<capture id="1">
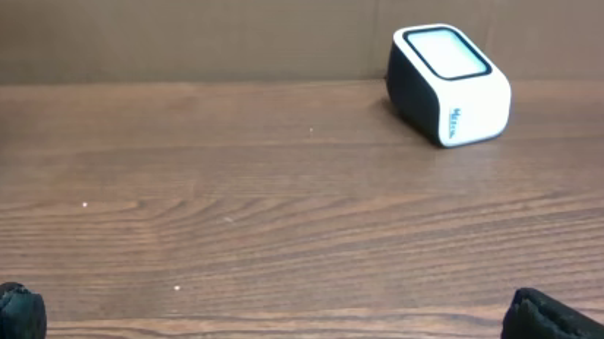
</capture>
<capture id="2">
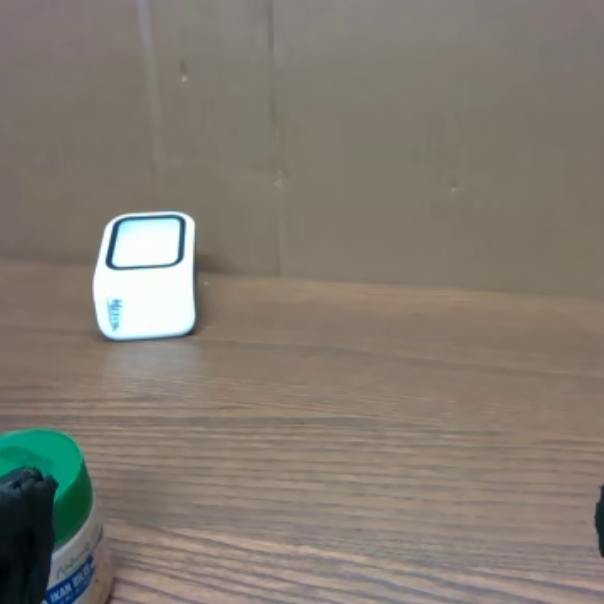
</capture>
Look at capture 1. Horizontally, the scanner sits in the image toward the right.
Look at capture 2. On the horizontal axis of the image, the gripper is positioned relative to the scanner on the right.
